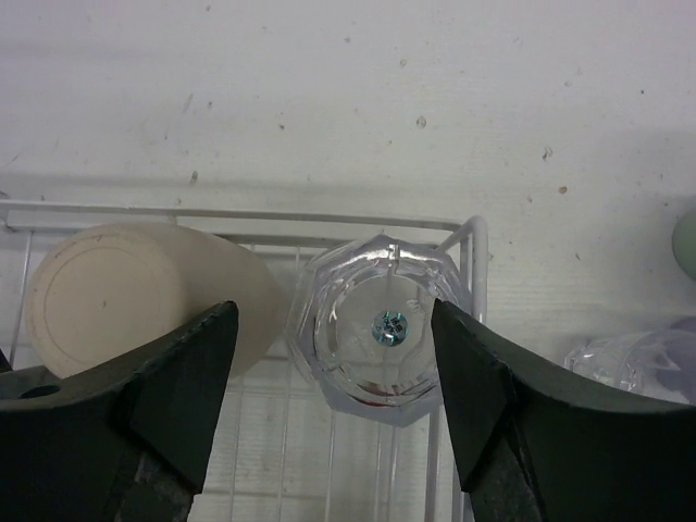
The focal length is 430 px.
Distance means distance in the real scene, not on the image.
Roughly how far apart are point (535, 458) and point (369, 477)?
23.0cm

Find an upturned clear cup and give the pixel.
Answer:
[381,326]

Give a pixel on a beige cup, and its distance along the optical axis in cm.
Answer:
(120, 294), 12.9 cm

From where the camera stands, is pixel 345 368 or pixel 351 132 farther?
pixel 351 132

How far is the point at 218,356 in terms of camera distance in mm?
134

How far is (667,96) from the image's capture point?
11.67 inches

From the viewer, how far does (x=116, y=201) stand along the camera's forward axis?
0.288m

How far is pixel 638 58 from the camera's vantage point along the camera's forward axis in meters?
0.300

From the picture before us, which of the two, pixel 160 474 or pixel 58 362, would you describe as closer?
pixel 160 474

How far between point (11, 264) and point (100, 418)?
28.0 cm

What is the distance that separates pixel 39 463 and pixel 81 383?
0.085 ft

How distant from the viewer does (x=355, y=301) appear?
0.479 feet

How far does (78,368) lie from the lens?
127 mm

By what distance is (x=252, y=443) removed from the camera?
0.885 feet

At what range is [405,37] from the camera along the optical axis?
30.2 centimetres

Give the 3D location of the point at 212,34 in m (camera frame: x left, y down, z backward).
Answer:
(0.103, -0.166, -0.303)

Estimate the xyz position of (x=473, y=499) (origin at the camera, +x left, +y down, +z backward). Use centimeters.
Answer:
(-2.8, 5.6, -10.1)

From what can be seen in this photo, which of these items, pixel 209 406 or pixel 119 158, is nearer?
pixel 209 406
